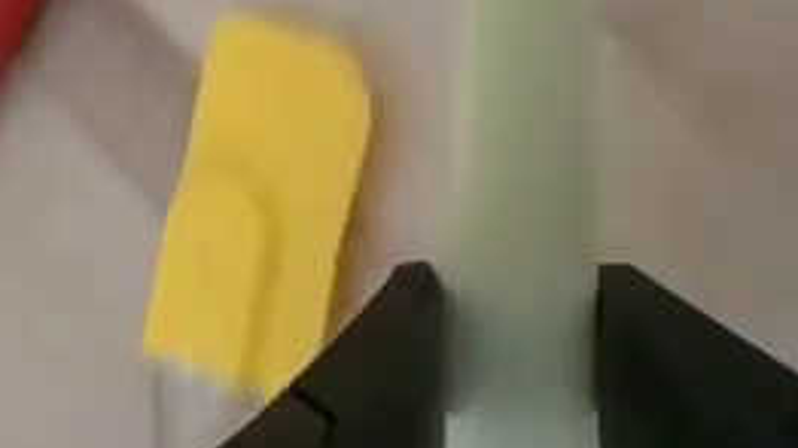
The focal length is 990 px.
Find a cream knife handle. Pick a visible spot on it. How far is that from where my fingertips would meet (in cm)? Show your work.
Where the fingertips would meet: pixel (514, 308), depth ≈ 10.9 cm
Cream knife handle: pixel (522, 227), depth ≈ 9.7 cm
Forward = object depth - fingertip depth = 9.7 - 10.9 = -1.2 cm
Right of the fingertips ≈ 0.0 cm
Down from the fingertips ≈ -1.0 cm
Straight-line distance = √(forward² + right² + down²) = √((-1.2)² + 0.0² + (-1.0)²) = 1.6 cm
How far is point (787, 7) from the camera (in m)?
0.139
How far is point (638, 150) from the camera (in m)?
0.148
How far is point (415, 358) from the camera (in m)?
0.081
